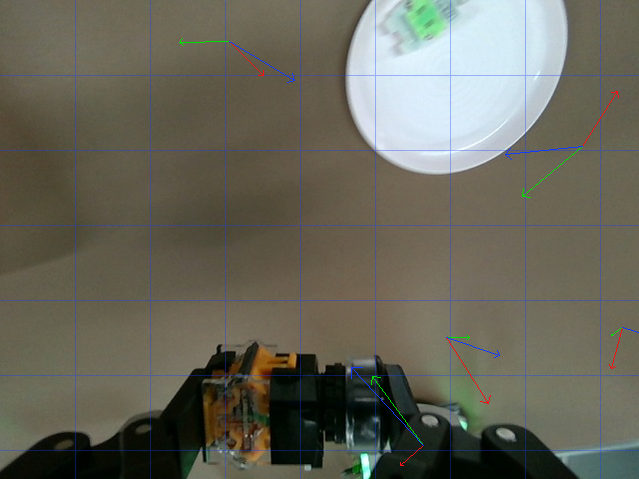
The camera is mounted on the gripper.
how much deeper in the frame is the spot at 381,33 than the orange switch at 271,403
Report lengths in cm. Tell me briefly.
The spot at 381,33 sits 19.4 cm further back.
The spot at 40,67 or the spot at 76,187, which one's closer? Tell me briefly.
The nearer one is the spot at 40,67.
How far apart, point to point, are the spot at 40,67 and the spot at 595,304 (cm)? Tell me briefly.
Just about 67.2 cm.
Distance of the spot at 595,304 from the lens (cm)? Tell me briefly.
Around 49.9 cm.
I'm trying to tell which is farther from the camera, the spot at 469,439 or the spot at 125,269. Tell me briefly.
Probably the spot at 125,269.
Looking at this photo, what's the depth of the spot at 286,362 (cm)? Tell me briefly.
The spot at 286,362 sits about 14.4 cm away.
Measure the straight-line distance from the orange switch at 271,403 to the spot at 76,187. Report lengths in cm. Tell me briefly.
approx 38.2 cm
